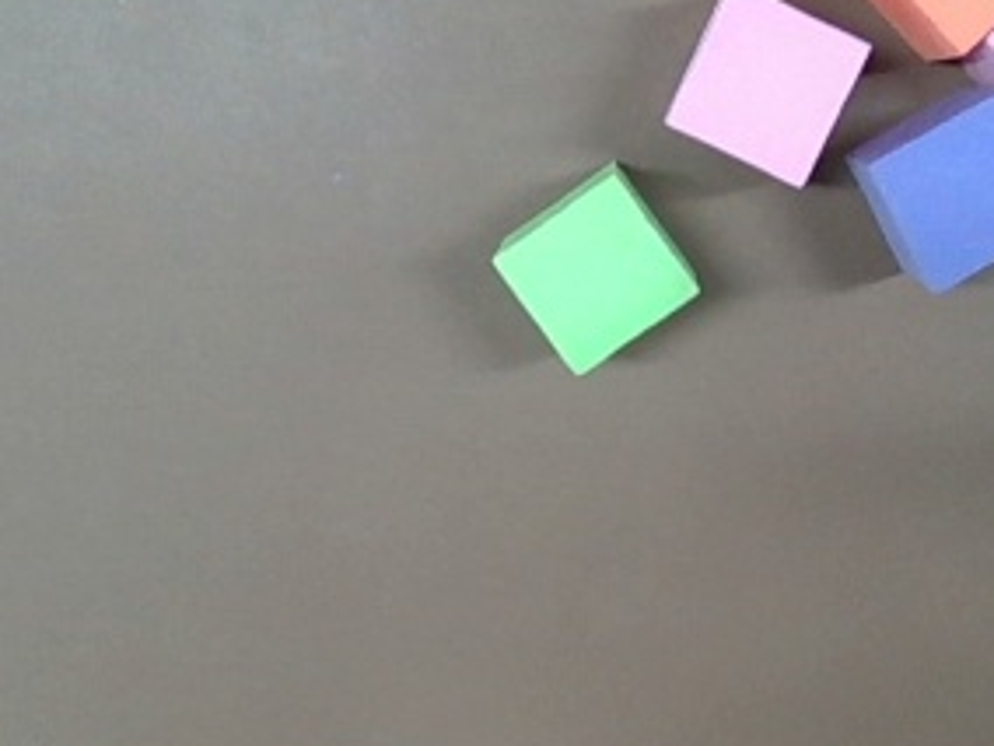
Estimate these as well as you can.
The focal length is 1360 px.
Question: If things can only be pushed rightward in the camera's view, which of the pink block at pixel [764, 85] or the green cube at pixel [596, 267] should be pushed to widen the gap between them?
Answer: The pink block

Question: Suppose the green cube at pixel [596, 267] gets packed so it sits right over the pink block at pixel [764, 85]. In the photo, does the green cube at pixel [596, 267] move left or right?
Answer: Right

